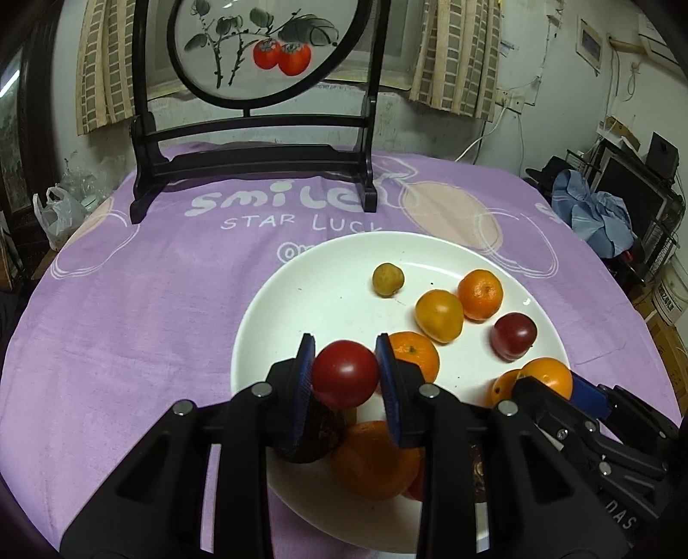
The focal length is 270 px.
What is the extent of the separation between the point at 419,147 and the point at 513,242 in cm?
81.0

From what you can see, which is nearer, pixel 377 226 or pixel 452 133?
pixel 377 226

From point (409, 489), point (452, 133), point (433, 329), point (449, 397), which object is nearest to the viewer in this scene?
point (449, 397)

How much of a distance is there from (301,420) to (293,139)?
3.268ft

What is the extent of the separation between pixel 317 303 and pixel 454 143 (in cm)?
105.9

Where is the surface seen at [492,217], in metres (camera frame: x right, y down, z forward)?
(0.227, -0.085, 0.355)

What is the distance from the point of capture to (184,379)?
155mm

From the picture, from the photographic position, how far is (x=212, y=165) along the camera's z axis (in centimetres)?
33.7

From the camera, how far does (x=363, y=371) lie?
10.0cm

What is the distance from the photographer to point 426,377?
0.479 feet

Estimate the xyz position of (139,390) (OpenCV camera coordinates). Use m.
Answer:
(-0.152, 0.087, 0.138)

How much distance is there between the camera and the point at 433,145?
96.5 cm

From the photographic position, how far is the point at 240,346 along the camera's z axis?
0.489 ft

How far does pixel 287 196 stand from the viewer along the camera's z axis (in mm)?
337

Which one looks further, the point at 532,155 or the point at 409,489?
the point at 532,155

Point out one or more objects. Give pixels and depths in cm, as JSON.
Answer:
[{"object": "white plate", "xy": [326, 275], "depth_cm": 22.3}, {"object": "red tomato", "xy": [345, 373], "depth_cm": 9.9}, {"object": "round painted screen", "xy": [257, 56], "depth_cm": 23.8}, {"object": "yellow tomato", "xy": [438, 314], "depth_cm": 18.2}, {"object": "red plum", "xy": [514, 336], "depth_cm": 16.9}]

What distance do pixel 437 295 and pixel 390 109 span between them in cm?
92.7

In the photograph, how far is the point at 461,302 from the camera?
0.687 feet
